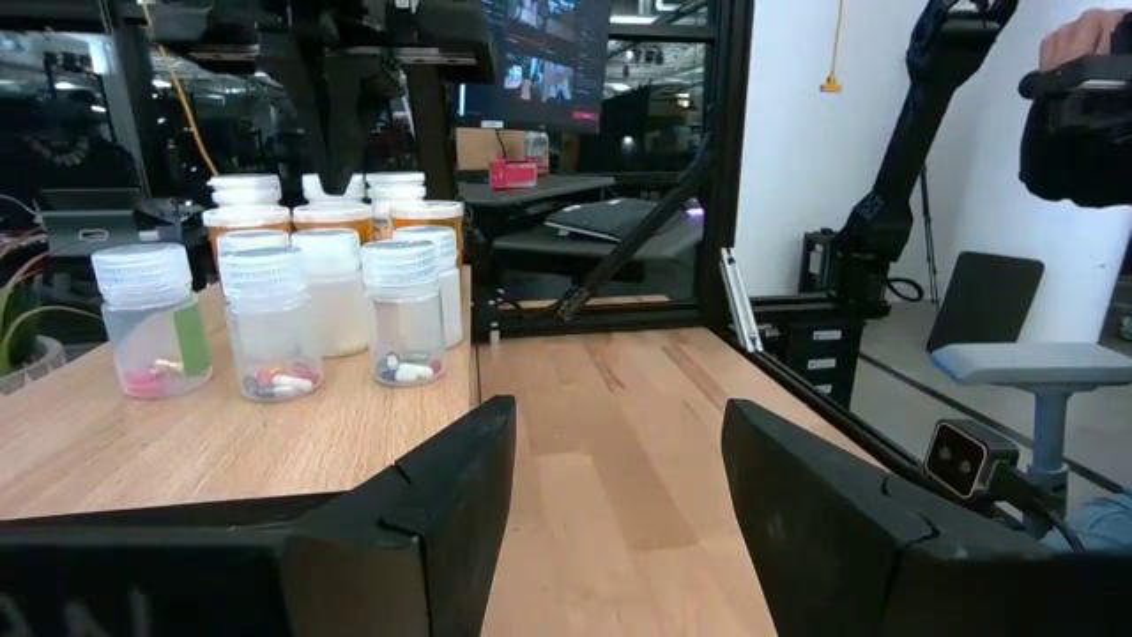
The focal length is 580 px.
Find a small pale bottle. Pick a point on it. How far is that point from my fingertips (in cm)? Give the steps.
Where the fingertips would meet: pixel (624, 424), depth ≈ 11.0 cm
Small pale bottle: pixel (151, 310), depth ≈ 21.6 cm
Ahead = object depth − fingertip depth = 21.6 − 11.0 = 10.6 cm
Right of the fingertips ≈ -17.0 cm
Down from the fingertips ≈ -2.4 cm
Distance = √(ahead² + right² + down²) = √(10.6² + (-17.0)² + (-2.4)²) = 20.2 cm
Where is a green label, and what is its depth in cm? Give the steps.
Pixel: (186, 317)
Edges: (185, 308), (200, 374)
Span in pixels = √((200 − 185)² + (374 − 308)²) = 68 px
Actual span ≈ 2.7 cm
Depth = focal length × actual span ÷ span in pixels = 580 × 2.7 ÷ 68 = 23.0 cm
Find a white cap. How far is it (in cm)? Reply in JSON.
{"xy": [144, 275], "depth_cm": 21.8}
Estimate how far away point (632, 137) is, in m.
3.08
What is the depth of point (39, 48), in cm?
219.4
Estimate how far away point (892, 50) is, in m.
2.65
